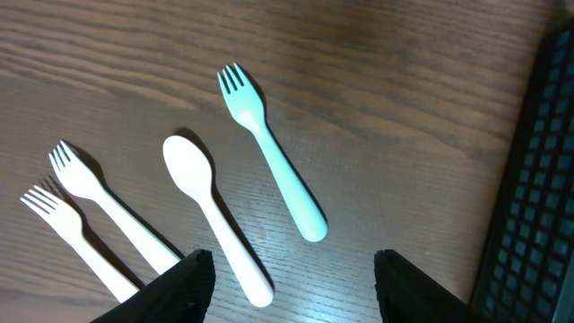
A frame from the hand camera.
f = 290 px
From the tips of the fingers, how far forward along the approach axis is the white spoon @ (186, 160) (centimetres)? 14.2
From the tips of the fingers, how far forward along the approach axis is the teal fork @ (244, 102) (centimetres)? 15.6
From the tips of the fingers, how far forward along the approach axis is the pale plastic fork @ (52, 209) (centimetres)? 13.5
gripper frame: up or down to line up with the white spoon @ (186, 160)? down
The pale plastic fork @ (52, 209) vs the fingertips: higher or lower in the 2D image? Higher
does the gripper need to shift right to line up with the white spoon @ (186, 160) No
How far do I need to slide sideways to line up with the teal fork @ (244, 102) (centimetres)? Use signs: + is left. +3.5
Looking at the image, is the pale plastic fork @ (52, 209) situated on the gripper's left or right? left
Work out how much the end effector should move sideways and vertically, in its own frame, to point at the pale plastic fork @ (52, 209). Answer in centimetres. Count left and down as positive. +20.6, +7.5
